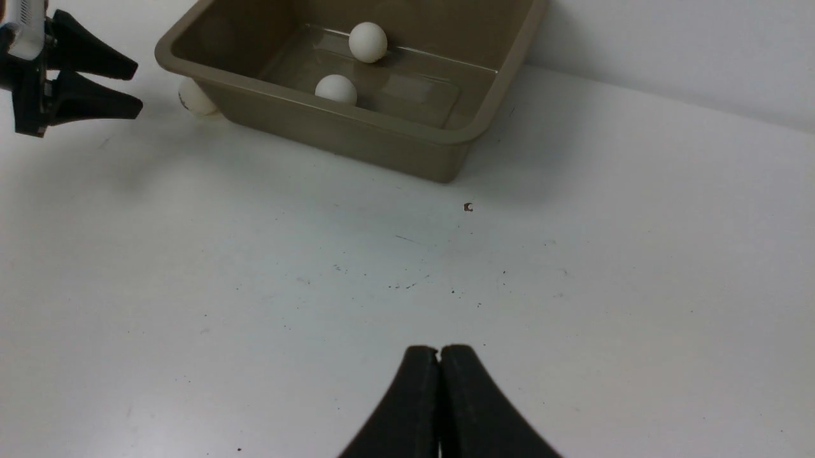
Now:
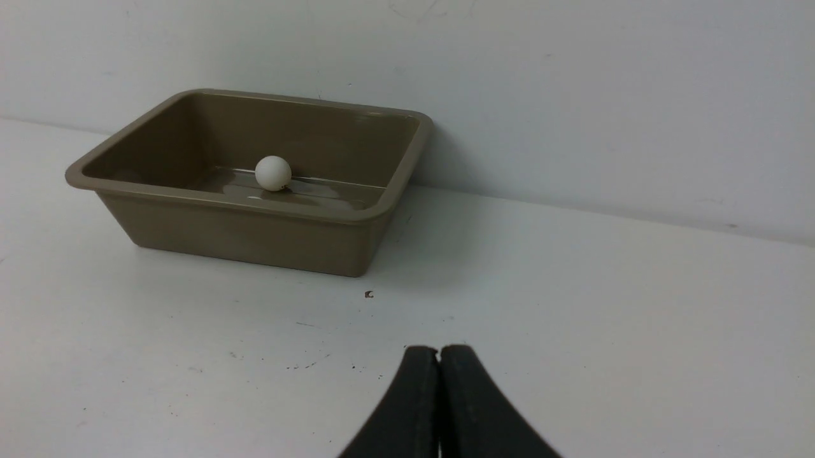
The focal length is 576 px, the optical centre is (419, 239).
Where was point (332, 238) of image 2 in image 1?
[435, 153]
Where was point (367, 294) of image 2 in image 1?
[466, 206]
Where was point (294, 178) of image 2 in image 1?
[390, 49]
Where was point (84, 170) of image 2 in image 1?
[173, 48]
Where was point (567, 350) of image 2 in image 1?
[671, 291]
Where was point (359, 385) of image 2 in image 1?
[457, 311]
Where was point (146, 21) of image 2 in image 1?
out of view
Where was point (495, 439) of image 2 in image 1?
on the gripper
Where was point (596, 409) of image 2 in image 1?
[693, 361]
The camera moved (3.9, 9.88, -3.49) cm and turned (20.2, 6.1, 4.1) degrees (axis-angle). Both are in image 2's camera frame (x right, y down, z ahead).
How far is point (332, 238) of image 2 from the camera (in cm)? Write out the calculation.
Match in image 1: (435, 153)
Lens distortion: small
Without the rotation = (435, 153) rotated by (-20.2, -6.1, -4.1) degrees = (374, 360)
Parallax in y = 360 - 238 = 122 px
Pixels from centre = 360 - 239 = 121 px
Depth = (focal length * move down - pixels from centre * move ahead) / parallax = (576 * 9.88 - 121 * (-3.49)) / 122 = (5690.88 - (-422.29)) / 122 = 6113.17 / 122 = 50.1 cm
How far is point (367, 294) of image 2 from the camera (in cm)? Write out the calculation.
Match in image 1: (466, 206)
Lens distortion: small
Without the rotation = (466, 206) rotated by (-20.2, -6.1, -4.1) degrees = (410, 413)
Parallax in y = 413 - 294 = 119 px
Pixels from centre = 413 - 239 = 174 px
Depth = (focal length * move down - pixels from centre * move ahead) / parallax = (576 * 9.88 - 174 * (-3.49)) / 119 = (5690.88 - (-607.26)) / 119 = 6298.14 / 119 = 52.9 cm
